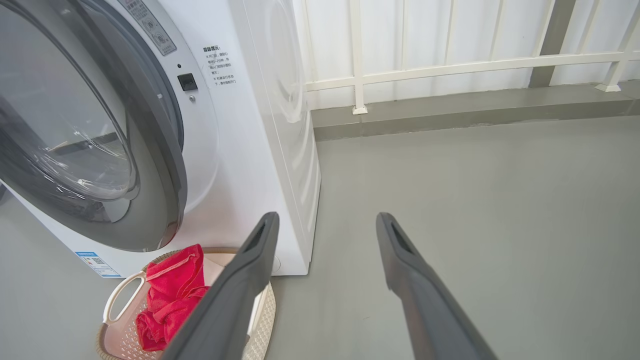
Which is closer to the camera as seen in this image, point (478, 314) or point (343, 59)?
point (478, 314)

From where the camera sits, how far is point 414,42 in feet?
3.714

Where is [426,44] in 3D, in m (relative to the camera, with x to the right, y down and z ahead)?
(0.496, -0.625, 1.134)

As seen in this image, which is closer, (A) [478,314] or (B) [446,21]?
(A) [478,314]

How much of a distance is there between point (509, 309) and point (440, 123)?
88.8 centimetres

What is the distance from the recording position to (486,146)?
3.239ft

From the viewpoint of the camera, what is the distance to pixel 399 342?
1.488ft

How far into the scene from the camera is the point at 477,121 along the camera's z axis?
1.139m

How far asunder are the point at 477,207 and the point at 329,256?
0.458 meters

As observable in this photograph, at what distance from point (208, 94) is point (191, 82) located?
1.11 inches

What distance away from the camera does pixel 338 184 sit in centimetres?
91.5

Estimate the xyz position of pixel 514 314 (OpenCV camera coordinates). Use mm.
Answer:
(374, 263, 458)

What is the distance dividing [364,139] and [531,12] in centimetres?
90.5

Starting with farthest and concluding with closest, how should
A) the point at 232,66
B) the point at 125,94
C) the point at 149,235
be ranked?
the point at 149,235, the point at 232,66, the point at 125,94

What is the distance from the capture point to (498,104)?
1.114 m

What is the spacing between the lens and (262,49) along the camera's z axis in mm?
384

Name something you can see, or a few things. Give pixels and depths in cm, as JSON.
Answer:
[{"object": "white railing", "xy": [448, 68], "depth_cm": 112.6}, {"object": "raised kerb", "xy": [450, 117], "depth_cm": 113.9}]

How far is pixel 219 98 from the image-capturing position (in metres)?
0.352
